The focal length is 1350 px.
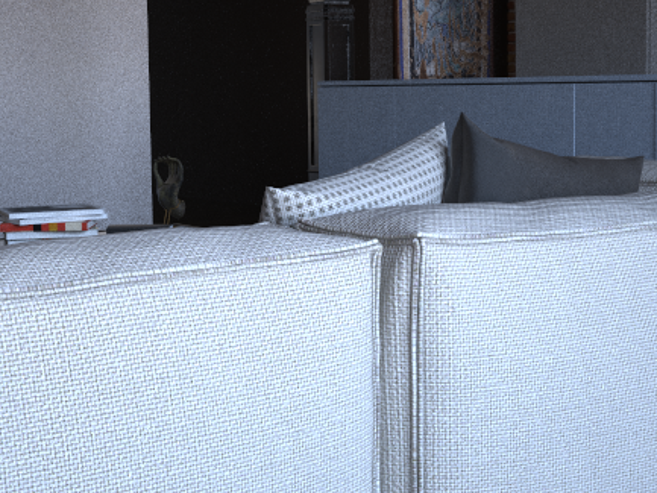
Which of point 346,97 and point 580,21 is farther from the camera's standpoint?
point 580,21

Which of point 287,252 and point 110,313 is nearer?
point 110,313

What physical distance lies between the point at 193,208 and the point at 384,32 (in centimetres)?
188

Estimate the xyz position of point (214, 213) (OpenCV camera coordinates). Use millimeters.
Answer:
(-744, -218, 8747)

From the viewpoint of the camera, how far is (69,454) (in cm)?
138

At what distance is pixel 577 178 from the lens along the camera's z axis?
7.37 feet

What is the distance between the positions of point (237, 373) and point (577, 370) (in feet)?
1.70

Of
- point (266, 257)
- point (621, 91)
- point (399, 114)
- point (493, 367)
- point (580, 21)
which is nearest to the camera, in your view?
point (266, 257)

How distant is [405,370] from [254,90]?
757cm

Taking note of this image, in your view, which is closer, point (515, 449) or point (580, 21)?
point (515, 449)

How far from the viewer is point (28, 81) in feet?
22.4

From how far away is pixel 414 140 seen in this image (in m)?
2.22

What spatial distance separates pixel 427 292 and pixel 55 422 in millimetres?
525

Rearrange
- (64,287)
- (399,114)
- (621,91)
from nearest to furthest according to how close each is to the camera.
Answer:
(64,287) → (621,91) → (399,114)

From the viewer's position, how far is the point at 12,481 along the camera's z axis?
134 cm

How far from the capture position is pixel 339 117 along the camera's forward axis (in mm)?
5199

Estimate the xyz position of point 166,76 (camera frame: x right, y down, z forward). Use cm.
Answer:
(-123, -129, 1013)

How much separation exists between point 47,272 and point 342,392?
1.27ft

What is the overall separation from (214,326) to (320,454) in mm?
209

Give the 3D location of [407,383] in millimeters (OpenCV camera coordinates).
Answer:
(97, 171, 1706)

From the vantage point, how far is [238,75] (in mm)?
9294

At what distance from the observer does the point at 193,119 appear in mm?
9850

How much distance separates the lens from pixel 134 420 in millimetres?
1425
